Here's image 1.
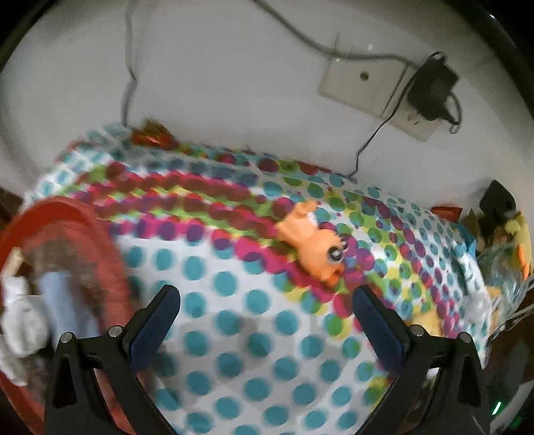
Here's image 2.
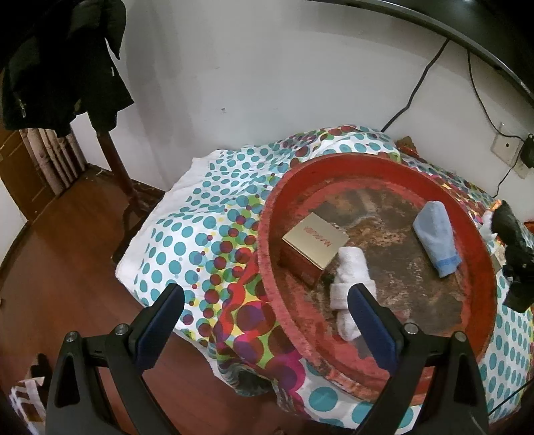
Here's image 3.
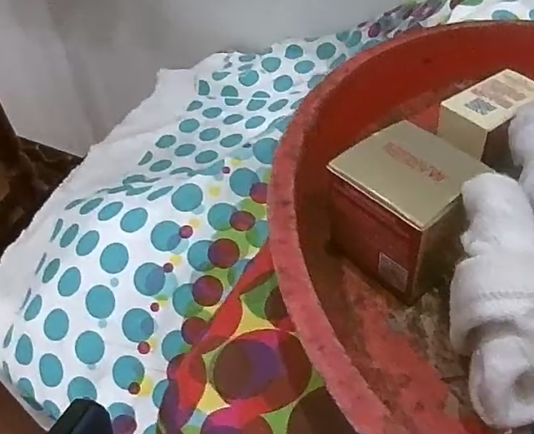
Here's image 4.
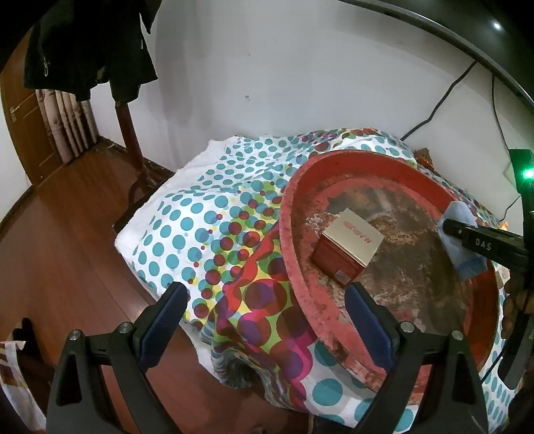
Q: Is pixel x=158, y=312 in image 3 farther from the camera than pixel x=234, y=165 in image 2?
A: No.
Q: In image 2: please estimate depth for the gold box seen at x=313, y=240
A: 0.169 m.
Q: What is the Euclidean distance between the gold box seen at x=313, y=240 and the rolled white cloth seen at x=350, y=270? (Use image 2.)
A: 0.040 m.
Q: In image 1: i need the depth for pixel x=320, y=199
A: 0.267 m.
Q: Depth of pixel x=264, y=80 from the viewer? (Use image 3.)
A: 0.582 m.
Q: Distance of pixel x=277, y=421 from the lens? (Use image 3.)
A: 0.156 m.
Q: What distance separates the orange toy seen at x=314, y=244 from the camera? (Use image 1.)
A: 0.182 m.
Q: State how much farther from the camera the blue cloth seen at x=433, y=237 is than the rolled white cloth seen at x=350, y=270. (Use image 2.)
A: 0.046 m.
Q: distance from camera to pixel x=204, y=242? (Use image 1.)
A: 0.205 m.
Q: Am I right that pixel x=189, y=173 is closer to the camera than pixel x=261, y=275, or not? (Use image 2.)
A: No.
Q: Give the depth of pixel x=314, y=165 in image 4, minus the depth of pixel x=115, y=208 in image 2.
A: -0.924 m.
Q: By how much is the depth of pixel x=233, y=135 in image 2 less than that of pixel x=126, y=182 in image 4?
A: 0.556 m.
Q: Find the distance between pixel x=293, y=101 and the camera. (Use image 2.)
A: 0.441 m.
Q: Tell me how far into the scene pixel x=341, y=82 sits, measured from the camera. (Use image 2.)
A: 0.354 m.
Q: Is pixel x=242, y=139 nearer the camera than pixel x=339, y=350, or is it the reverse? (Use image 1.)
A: Pixel x=339, y=350.
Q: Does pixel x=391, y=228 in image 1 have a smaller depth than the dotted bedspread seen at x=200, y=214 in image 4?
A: Yes.
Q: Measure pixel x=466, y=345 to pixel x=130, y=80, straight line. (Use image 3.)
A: 0.856 m.
